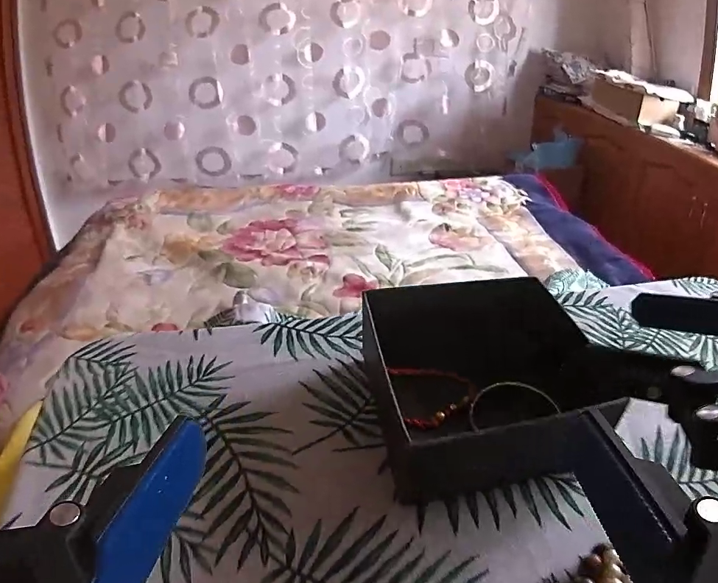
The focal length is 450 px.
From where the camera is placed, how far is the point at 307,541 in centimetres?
20.6

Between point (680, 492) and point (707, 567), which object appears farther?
point (680, 492)

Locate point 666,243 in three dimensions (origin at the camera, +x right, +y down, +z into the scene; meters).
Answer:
(1.116, -0.177, 1.372)

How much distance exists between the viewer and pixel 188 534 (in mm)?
204

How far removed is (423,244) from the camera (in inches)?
43.41

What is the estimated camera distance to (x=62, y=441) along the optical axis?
0.25 metres

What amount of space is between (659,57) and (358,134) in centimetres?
152.9

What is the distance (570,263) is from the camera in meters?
1.02

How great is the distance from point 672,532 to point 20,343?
2.952ft

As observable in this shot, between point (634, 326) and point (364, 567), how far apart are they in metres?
0.30

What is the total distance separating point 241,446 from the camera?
0.26 metres

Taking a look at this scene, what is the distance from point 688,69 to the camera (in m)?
1.44

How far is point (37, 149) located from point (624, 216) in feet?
8.64

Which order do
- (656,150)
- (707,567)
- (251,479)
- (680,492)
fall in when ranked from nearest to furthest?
(707,567) < (680,492) < (251,479) < (656,150)

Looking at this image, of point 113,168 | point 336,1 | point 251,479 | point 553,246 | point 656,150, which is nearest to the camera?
point 251,479

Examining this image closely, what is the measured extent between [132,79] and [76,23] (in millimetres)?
418

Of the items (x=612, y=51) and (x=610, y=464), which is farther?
(x=612, y=51)

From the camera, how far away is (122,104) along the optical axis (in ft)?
5.61

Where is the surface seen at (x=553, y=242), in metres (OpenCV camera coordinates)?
(0.513, -0.130, 1.117)

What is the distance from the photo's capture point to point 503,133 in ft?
6.88

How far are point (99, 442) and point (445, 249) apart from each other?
3.041ft

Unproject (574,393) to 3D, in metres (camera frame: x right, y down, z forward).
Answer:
(0.133, 0.064, 0.253)

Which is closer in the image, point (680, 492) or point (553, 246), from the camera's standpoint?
point (680, 492)
